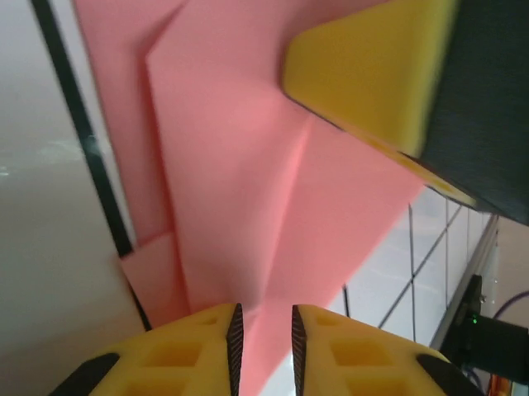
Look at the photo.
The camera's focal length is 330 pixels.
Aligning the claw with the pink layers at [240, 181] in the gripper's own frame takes 0.8 centimeters to the left and 3.4 centimeters up.
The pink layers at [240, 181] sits 4.0 centimeters from the gripper's fingertips.
